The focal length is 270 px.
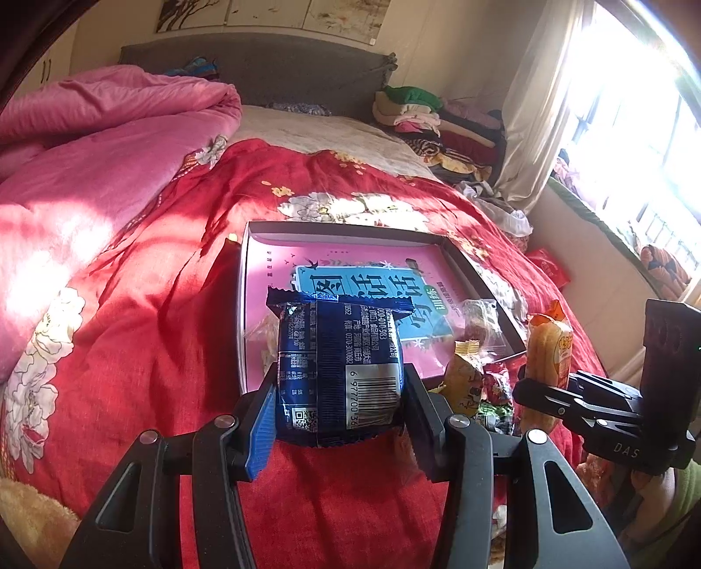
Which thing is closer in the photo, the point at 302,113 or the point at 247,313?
the point at 247,313

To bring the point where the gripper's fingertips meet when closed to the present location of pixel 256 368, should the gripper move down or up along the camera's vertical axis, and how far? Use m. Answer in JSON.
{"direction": "down", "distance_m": 0.022}

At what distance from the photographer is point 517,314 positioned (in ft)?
1.261

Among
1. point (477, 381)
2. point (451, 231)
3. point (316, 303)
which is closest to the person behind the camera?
point (316, 303)

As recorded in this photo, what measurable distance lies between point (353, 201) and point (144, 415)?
46.9 centimetres

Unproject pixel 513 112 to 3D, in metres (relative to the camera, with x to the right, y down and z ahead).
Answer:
(1.217, -1.357, 1.313)

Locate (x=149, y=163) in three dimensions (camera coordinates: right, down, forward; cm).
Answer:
(-33.6, -23.5, 33.0)

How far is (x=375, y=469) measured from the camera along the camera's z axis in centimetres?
18.0

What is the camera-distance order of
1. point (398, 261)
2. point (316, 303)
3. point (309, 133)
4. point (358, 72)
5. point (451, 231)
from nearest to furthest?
point (316, 303) < point (398, 261) < point (451, 231) < point (309, 133) < point (358, 72)

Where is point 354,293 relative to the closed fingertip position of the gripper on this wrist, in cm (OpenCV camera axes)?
(1.1, -4.2, 17.5)

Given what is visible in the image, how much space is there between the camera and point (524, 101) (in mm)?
1183

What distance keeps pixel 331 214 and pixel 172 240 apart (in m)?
0.249

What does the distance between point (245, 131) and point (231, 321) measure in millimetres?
900

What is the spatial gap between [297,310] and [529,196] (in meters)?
1.920

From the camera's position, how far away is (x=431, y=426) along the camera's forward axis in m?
0.076

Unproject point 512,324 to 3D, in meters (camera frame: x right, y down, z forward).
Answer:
(0.208, 0.030, 0.290)

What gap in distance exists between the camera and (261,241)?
324mm

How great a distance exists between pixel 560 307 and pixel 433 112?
1842mm

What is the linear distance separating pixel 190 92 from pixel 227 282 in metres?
0.714

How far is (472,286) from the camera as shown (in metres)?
0.355

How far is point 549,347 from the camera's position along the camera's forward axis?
0.138 meters

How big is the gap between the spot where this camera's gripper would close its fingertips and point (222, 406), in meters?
0.113

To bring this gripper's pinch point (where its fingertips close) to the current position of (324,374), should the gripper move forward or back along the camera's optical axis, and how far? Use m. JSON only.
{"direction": "back", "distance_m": 0.029}

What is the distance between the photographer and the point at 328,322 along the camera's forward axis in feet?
0.358

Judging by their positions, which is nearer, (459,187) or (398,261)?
(398,261)

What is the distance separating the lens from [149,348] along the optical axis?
198mm
